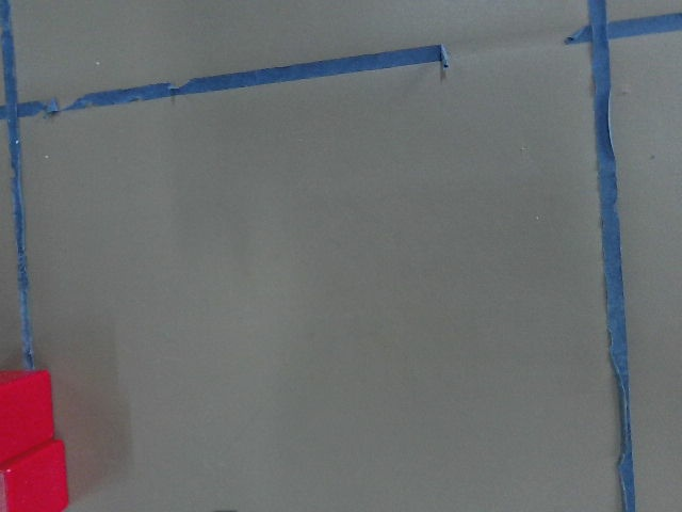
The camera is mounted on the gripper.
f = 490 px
Input: For this image, determine the depth of the point at (376, 382). Tell me briefly.
Output: 31.7 centimeters.
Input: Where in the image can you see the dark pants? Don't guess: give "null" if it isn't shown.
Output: null
